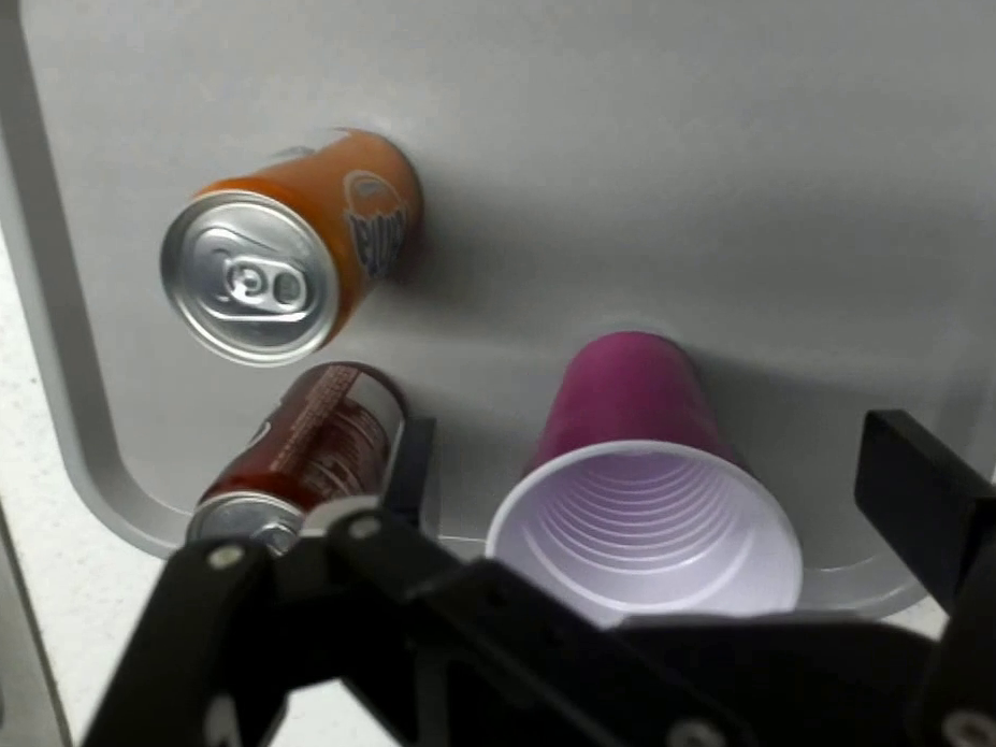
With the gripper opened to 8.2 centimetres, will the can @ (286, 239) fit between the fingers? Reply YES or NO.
YES
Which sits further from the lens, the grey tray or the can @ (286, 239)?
the grey tray
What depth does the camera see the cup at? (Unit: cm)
29.9 centimetres
